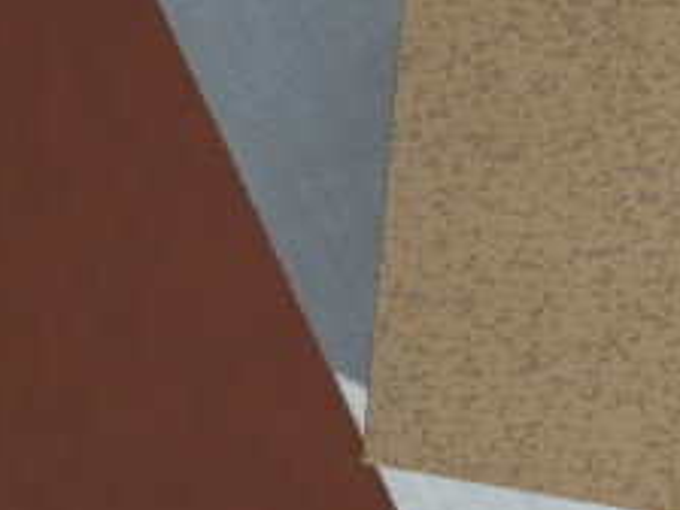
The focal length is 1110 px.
Along the viewing direction, how far away is the surface at (214, 183) (m)?
1.54 metres
Is the surface at (247, 311) in excess of 0.96 metres from the lens? True or false?
true
I want to know how far the surface at (268, 59) is from the camera. (Unit: m)
0.48 metres
